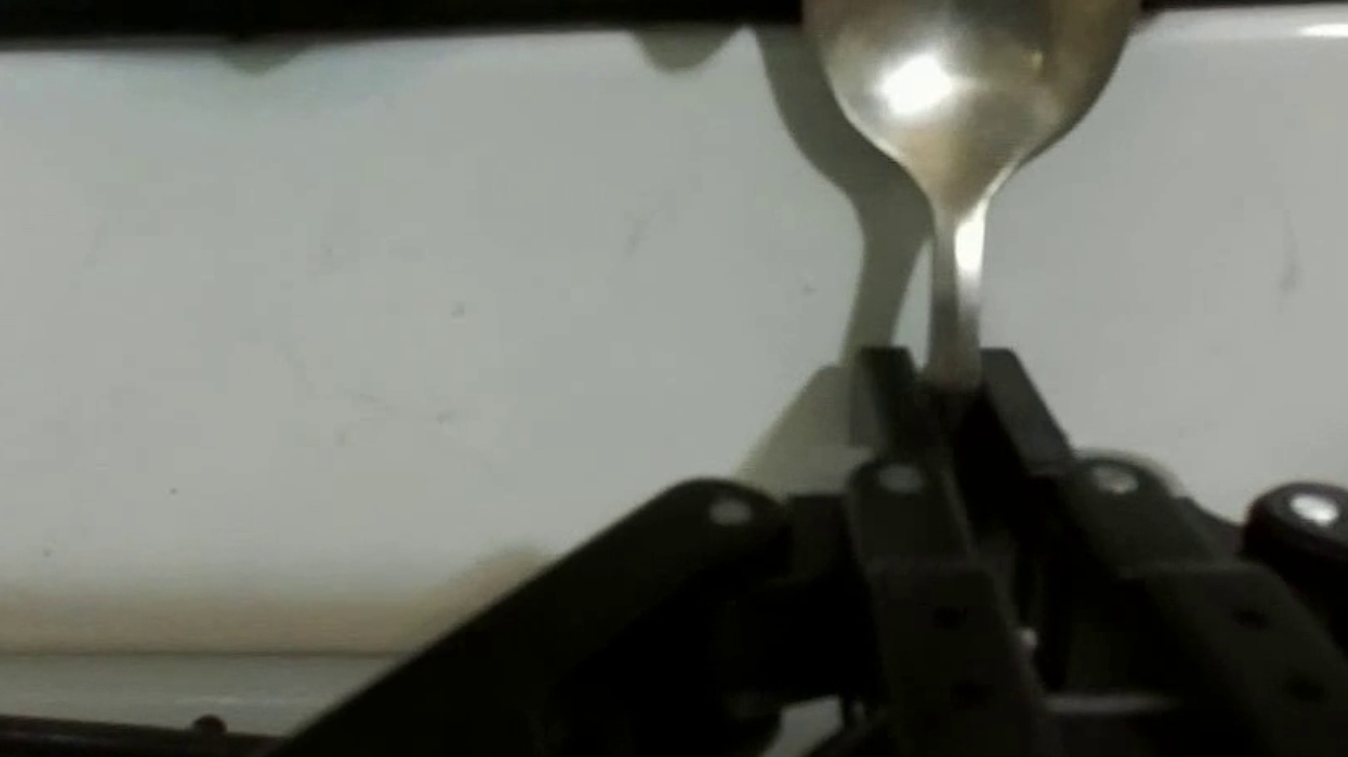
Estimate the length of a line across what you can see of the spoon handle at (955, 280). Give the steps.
True size ~ 2.4 cm
Endpoints: (951, 393), (958, 213)
Size in pixels = sqrt((958 - 951)**2 + (393 - 213)**2) = 180 px
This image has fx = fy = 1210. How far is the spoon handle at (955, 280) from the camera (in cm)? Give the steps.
Depth = focal length * true size / size in pixels = 1210 * 2.4 / 180 = 16.1 cm
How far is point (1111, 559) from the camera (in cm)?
11.0
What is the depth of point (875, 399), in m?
0.152
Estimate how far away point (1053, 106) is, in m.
0.149
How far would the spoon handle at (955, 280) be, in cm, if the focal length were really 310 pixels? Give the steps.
Depth = focal length * true size / size in pixels = 310 * 2.4 / 180 = 4.1 cm
